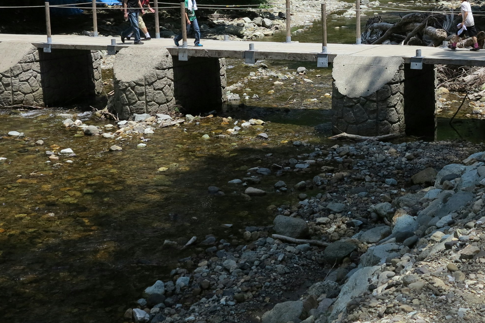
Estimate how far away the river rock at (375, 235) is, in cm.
717.2
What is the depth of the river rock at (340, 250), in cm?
694.9
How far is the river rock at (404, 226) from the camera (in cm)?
664.1
